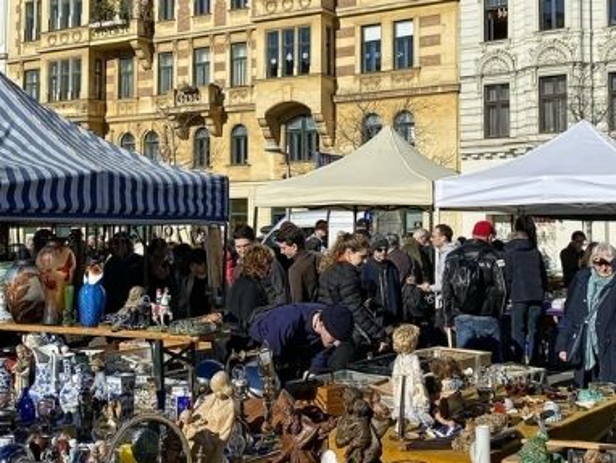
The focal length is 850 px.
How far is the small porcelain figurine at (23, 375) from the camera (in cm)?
497.3
